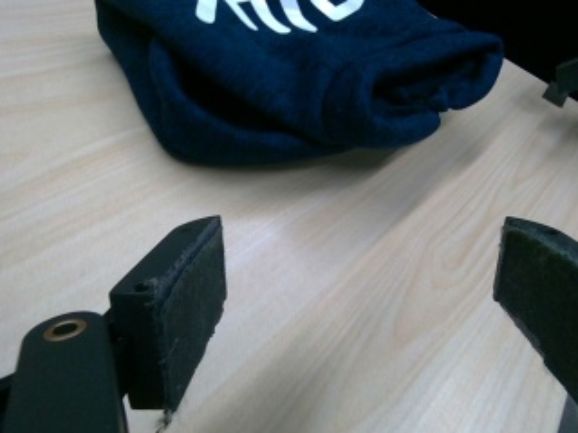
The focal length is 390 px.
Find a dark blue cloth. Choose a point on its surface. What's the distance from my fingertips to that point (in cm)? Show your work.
Where the fingertips would meet: at (360, 242), depth ≈ 11.4 cm
Dark blue cloth: at (253, 96), depth ≈ 18.3 cm
Forward = object depth - fingertip depth = 18.3 - 11.4 = 6.9 cm
Right of the fingertips ≈ -4.4 cm
Down from the fingertips ≈ -6.4 cm
Straight-line distance = sqrt(forward^2 + right^2 + down^2) = sqrt(6.9^2 + (-4.4)^2 + (-6.4)^2) = 10.4 cm
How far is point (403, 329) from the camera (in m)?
0.166
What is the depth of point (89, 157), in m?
0.178
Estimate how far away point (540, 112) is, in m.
0.346
